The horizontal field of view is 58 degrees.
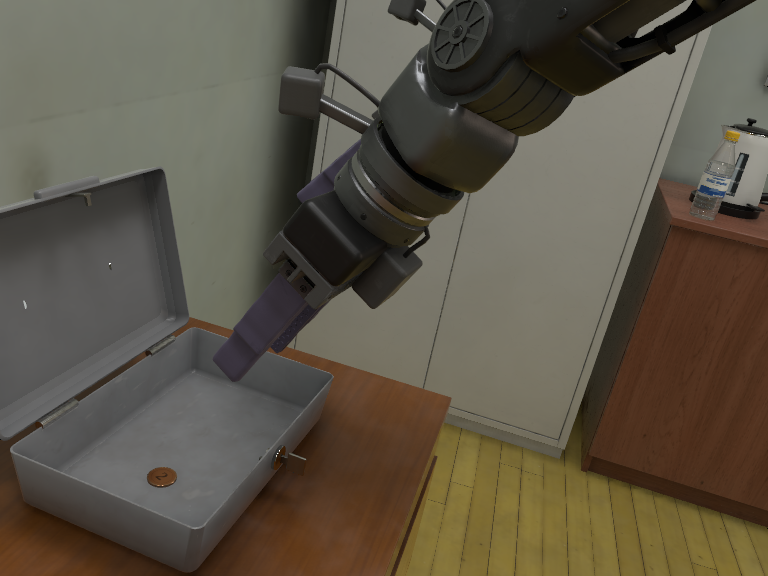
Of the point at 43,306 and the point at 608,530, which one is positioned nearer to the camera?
the point at 43,306

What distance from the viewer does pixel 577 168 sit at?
1.758 metres

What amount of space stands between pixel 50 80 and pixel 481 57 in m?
0.905

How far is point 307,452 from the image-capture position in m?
0.664

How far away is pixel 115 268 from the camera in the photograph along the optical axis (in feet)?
2.174

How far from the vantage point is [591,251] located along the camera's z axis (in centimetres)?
182.0

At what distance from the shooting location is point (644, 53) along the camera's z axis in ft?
1.093

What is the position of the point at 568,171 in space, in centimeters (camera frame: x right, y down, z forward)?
(47.3, -29.8, 176.7)

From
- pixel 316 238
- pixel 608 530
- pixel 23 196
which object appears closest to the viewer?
pixel 316 238

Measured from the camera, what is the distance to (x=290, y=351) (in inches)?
32.83

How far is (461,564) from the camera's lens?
1.603 m

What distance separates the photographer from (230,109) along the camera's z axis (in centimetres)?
168.6

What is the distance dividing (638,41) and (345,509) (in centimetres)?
43.9

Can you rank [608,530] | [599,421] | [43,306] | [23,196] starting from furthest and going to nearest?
[599,421], [608,530], [23,196], [43,306]

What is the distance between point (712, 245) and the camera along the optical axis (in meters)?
1.697

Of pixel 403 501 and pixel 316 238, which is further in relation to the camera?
pixel 403 501

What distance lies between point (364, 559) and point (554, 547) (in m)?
1.309

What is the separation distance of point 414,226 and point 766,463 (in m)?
1.825

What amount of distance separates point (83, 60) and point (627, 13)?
100.5 cm

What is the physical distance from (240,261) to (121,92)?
0.850 meters

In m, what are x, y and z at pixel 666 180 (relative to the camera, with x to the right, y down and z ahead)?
(0.867, -0.330, 2.116)

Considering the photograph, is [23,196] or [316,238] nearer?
[316,238]

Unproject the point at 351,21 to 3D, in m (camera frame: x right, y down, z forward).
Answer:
(-0.084, -0.690, 1.787)
